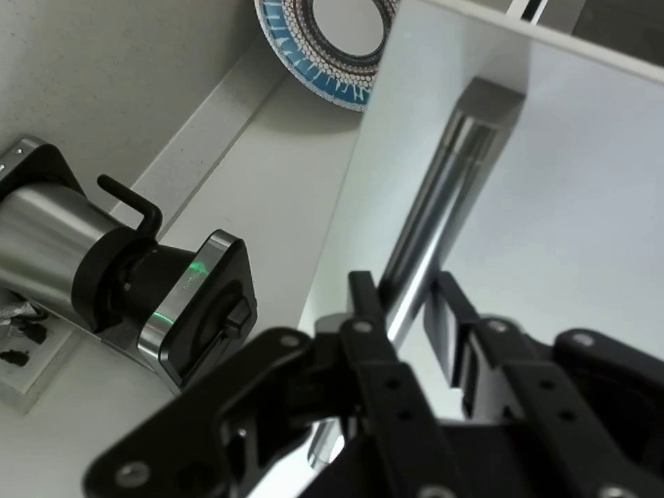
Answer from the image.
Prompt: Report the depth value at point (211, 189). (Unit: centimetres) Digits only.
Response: 94.7

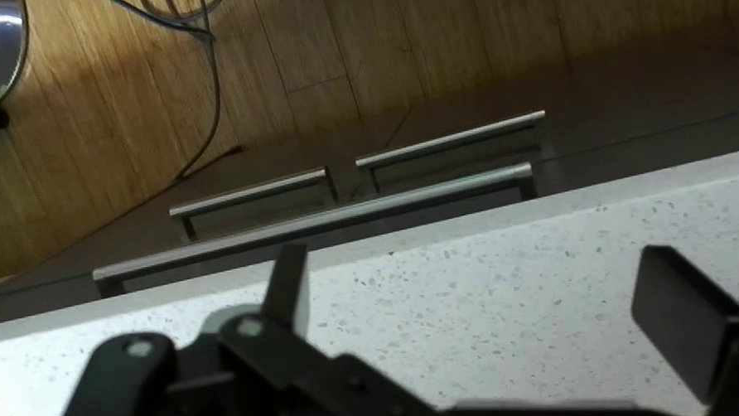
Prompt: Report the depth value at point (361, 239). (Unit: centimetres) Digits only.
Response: 38.8

